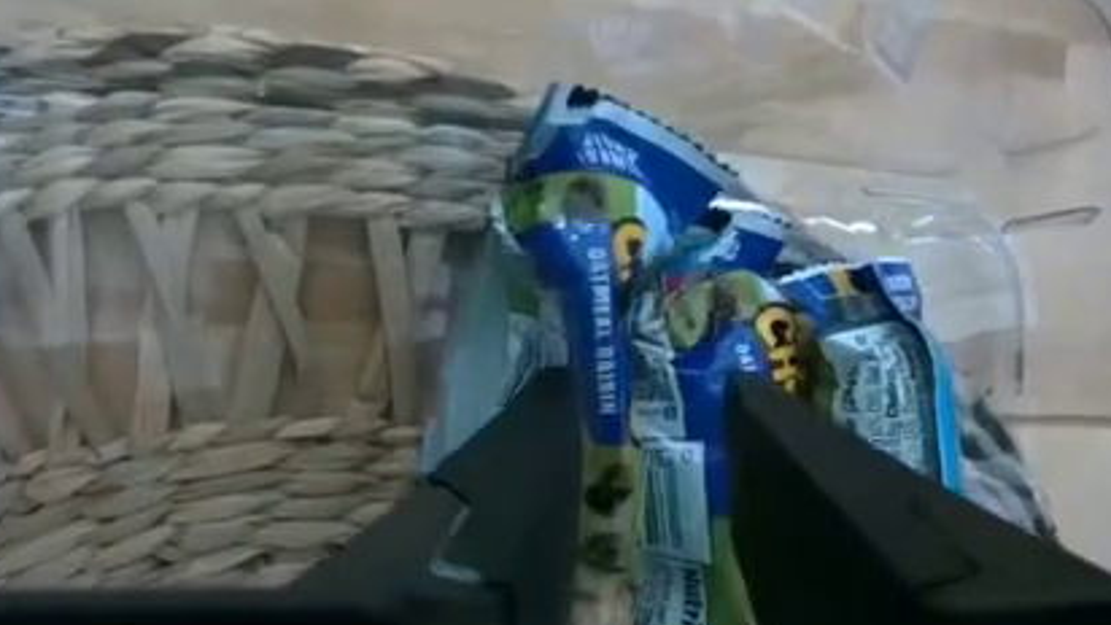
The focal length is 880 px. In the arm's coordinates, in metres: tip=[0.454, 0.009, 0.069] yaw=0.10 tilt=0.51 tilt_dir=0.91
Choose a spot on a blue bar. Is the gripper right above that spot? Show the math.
Blue bar: pixel (616, 273)
Spot straight below the gripper: (628, 395)
Error right in the picture ~ 0.000 m
Error up in the picture ~ 0.016 m
Picture right, in the arm's axes = (cos(yaw), sin(yaw)) = (cos(0.10), sin(0.10)) = (0.995, 0.100)
Picture up, in the arm's axes = (-sin(yaw), cos(yaw)) = (-0.100, 0.995)
Move = error right * picture right + error up * picture up = 0.000 * (0.995, 0.100) + 0.016 * (-0.100, 0.995) = (-0.002, 0.016) m
Target = tip + move = (0.454, 0.009) + (-0.002, 0.016) = (0.452, 0.025) m
Distance to move = sqrt((-0.002)**2 + 0.016**2) = 0.016 m
Lined up (within 0.02 m)? 0.016 < 0.02, so yes
